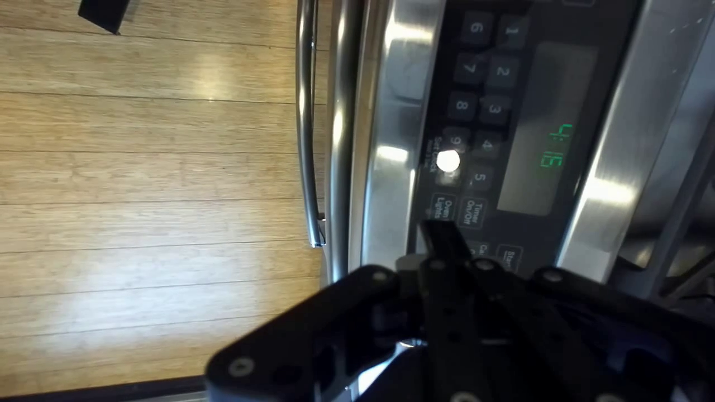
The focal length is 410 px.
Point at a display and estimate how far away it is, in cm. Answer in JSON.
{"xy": [565, 62], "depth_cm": 20.4}
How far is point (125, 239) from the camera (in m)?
1.135
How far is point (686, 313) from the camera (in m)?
0.259
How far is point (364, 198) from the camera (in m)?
0.240
